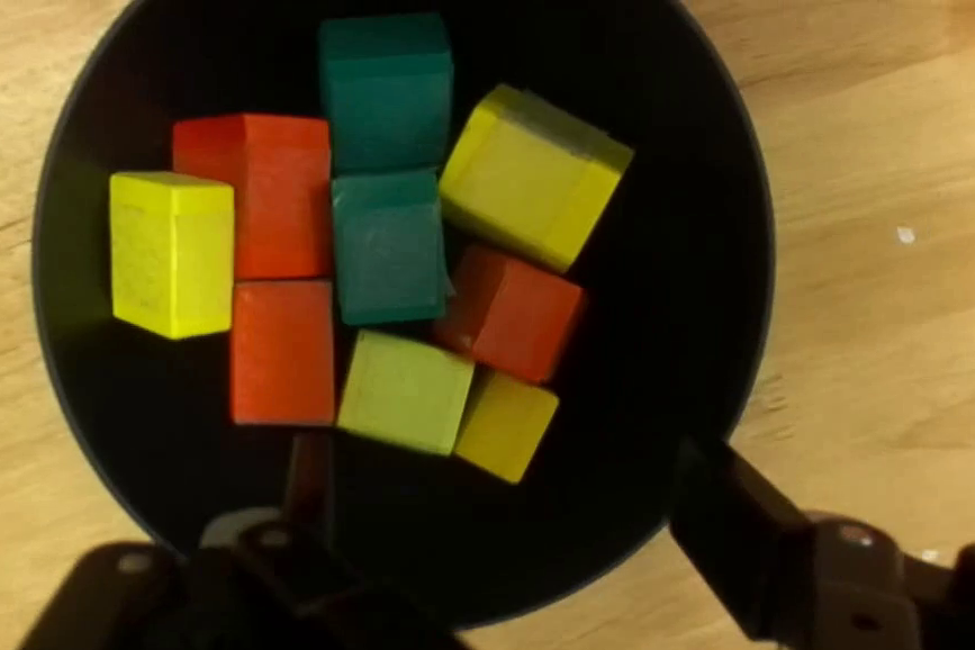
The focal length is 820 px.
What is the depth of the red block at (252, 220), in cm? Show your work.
Physical size ~ 4.0 cm
Endpoints: (251, 114), (253, 279)
Size in the image = sqrt((253 - 251)**2 + (279 - 114)**2) = 165 px
Distance = focal length * physical size / size in the image = 820 * 4.0 / 165 = 19.9 cm
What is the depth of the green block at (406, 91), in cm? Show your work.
Physical size ~ 3.3 cm
Endpoints: (323, 98), (452, 88)
Size in the image = sqrt((452 - 323)**2 + (98 - 88)**2) = 129 px
Distance = focal length * physical size / size in the image = 820 * 3.3 / 129 = 21.0 cm
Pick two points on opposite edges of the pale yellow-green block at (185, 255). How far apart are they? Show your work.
Physical size ~ 3.2 cm
Endpoints: (111, 255), (233, 255)
Size in the image = 233 - 111 = 122 px
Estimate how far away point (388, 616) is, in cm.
9.4
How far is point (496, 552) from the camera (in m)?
0.23
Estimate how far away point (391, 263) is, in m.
0.21
